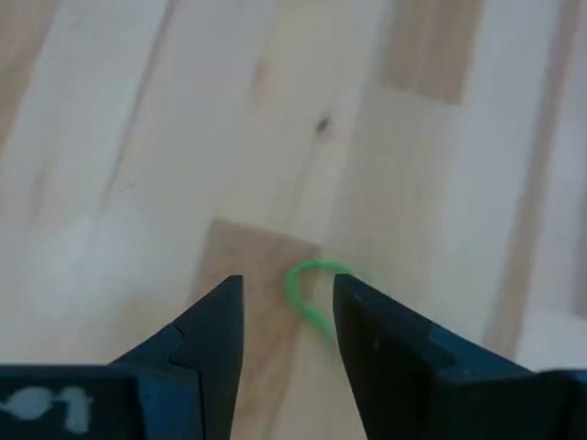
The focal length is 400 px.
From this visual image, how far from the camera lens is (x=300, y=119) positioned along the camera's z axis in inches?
6.57

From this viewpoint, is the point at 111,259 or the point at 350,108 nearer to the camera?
the point at 111,259

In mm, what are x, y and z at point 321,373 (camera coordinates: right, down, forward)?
(10, 60, 156)

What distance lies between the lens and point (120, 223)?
150mm

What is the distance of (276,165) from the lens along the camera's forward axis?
0.163m

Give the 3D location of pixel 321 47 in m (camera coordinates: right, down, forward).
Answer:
(0.011, -0.074, 0.172)

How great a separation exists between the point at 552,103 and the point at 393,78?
0.073 m

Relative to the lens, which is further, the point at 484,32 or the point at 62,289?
the point at 484,32

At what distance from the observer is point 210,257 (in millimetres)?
154

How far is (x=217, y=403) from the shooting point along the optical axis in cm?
6.5

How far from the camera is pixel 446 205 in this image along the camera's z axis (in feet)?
0.564

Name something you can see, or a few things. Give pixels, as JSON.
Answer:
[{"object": "green band", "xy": [310, 293]}]

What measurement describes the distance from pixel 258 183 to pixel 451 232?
83mm

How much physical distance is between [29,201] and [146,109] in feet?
0.192

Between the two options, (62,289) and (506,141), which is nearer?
(62,289)

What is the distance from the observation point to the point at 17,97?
0.150 metres

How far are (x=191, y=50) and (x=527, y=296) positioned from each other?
17.4 cm

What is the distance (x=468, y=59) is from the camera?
0.597 feet
